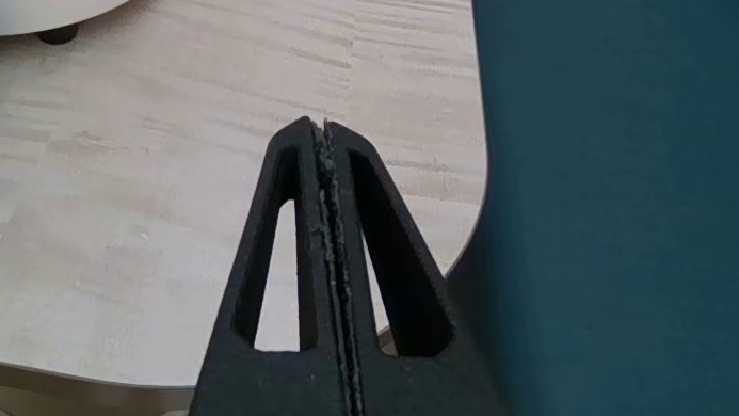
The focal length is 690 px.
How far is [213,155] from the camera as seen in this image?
0.937 feet

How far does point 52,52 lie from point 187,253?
134 millimetres

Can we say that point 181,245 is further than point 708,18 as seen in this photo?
No

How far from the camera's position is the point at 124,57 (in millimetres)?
314

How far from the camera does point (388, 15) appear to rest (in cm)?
36.9

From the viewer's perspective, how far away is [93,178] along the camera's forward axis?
266 millimetres

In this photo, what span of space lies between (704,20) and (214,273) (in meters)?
0.879

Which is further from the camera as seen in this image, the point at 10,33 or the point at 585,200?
the point at 585,200

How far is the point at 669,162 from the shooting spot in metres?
0.763

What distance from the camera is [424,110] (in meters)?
0.326

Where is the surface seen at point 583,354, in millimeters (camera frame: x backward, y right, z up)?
(-599, 170, -118)

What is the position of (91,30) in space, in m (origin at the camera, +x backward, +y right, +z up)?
(-0.321, -0.138, 0.089)

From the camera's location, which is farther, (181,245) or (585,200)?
(585,200)

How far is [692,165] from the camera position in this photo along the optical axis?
768 mm

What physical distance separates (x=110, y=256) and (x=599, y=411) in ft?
1.454

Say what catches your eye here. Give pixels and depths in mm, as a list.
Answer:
- blue seat [678,214]: 720 mm

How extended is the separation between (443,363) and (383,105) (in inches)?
9.88

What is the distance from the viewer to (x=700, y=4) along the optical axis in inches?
37.96
